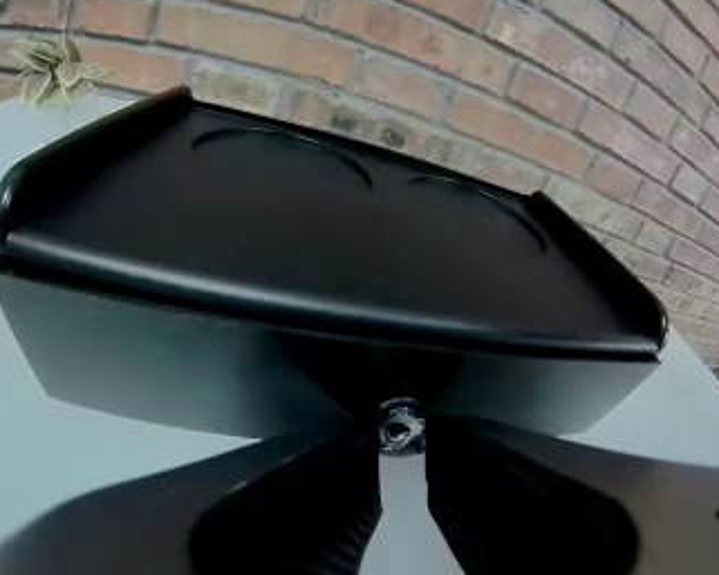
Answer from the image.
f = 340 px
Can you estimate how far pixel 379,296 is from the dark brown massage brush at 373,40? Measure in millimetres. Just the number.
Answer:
Dark brown massage brush not found.
Point to the black lid, then give the depth in millimetres.
Answer:
281,227, 118 millimeters
